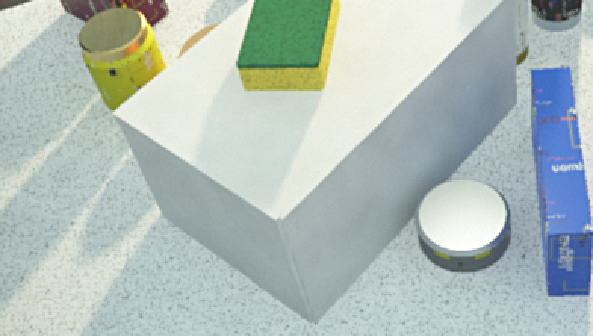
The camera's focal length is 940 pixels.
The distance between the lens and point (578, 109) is 36.8 inches.
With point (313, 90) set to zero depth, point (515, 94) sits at 5.5 inches.
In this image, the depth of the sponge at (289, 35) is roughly 31.7 inches.
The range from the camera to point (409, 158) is 32.8 inches.
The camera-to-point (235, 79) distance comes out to 32.8 inches.
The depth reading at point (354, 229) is 32.2 inches.
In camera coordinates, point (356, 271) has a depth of 33.6 inches.
